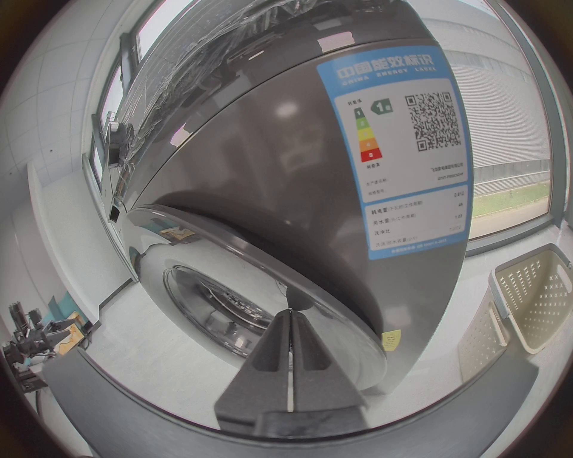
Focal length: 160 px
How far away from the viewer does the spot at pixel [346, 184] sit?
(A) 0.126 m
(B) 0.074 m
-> (B)
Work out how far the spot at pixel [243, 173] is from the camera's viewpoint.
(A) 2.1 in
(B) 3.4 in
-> (B)
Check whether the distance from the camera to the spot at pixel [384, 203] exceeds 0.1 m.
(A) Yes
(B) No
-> (B)
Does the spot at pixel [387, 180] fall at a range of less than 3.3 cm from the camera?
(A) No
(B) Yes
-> (A)
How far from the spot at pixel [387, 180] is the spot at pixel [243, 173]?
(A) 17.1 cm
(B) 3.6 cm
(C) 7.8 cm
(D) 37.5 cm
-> (C)
